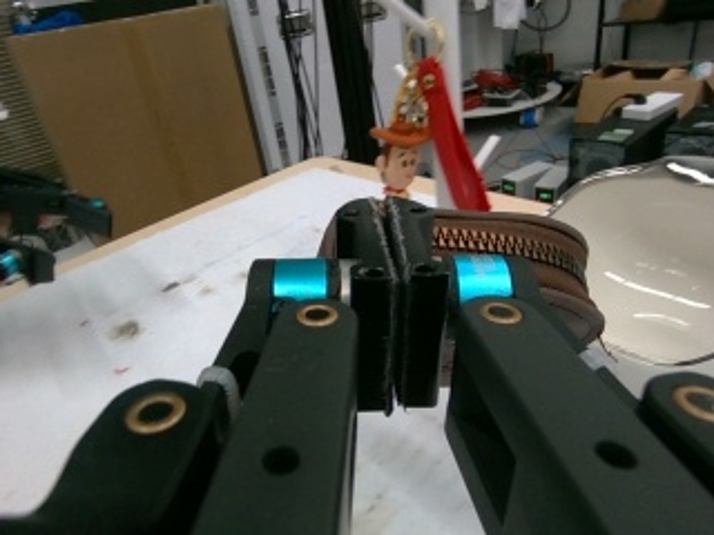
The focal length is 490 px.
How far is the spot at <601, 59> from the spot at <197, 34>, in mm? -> About 2525 millimetres.
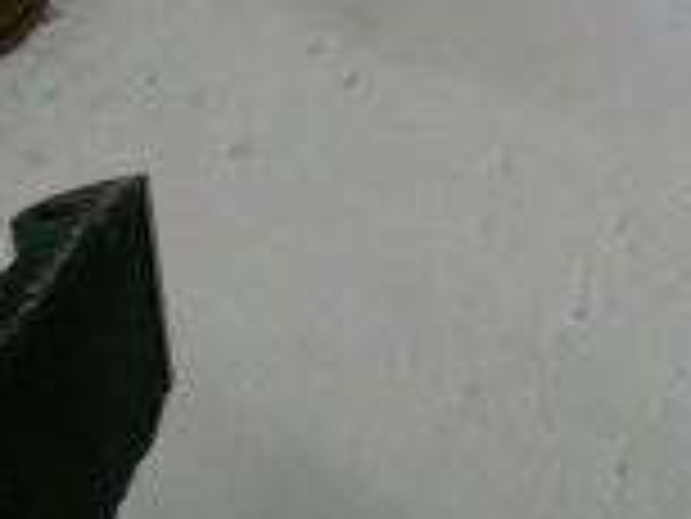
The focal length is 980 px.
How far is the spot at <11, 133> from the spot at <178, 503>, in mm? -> About 98 millimetres.
